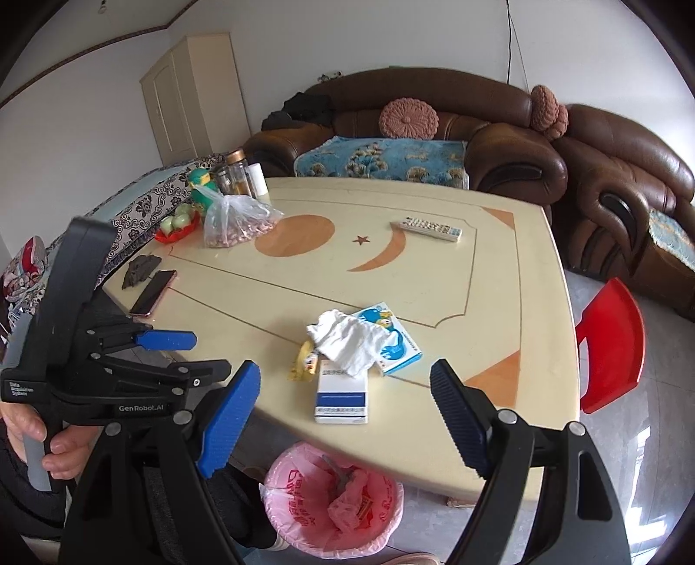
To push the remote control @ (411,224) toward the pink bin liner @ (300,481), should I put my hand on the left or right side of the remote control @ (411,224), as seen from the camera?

Right

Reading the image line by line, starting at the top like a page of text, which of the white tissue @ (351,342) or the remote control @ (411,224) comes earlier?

The remote control

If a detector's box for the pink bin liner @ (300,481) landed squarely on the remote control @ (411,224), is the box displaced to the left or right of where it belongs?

Right

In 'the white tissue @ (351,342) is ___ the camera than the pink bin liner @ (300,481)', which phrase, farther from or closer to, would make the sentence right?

Closer to

